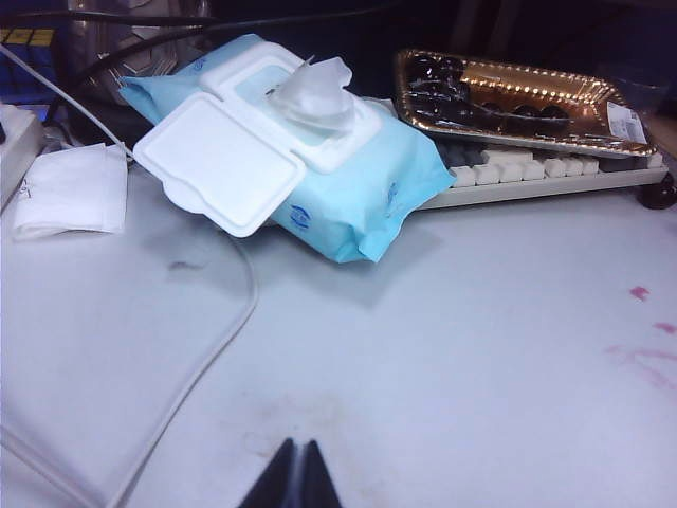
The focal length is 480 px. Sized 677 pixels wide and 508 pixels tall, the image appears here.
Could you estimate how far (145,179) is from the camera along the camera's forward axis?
1.310 ft

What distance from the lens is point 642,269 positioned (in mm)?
397

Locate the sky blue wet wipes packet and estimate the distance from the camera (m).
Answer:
(318, 159), 0.312 m

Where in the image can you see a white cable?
(202, 370)

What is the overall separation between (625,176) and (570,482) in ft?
1.083

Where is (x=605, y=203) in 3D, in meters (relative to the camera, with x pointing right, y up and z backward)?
(0.256, 0.051, -0.479)

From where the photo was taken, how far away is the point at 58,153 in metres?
0.399

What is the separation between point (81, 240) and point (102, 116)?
0.480 ft

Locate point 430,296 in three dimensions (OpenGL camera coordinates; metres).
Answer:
(0.057, -0.029, -0.334)

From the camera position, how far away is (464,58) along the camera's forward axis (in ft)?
1.611

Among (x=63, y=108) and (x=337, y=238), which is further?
(x=63, y=108)

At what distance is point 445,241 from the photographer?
0.387m

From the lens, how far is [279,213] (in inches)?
12.55

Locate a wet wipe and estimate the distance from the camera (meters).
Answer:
(312, 89), 0.345 meters

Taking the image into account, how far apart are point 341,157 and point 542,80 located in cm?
29.8

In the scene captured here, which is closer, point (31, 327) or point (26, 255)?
point (31, 327)

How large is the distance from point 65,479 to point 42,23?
1.566ft

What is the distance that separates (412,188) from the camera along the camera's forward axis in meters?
0.346

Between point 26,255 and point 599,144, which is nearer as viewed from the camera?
point 26,255

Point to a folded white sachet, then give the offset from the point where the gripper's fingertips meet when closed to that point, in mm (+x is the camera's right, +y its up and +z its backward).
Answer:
(69, 191), offset (-200, 86, -268)

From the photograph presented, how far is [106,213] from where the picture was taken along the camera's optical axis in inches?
13.80
